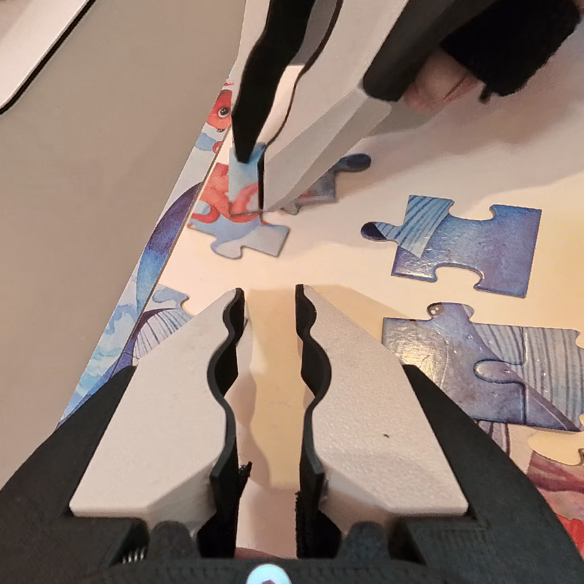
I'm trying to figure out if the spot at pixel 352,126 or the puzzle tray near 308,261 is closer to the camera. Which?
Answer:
spot at pixel 352,126
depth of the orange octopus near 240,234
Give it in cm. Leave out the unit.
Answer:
17.0
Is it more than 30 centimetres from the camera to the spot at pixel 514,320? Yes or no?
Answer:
no
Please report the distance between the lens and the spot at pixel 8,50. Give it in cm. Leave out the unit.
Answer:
23.4
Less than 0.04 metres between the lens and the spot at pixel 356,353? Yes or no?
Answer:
no
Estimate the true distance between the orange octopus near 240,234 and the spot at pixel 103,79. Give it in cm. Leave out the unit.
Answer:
13.1
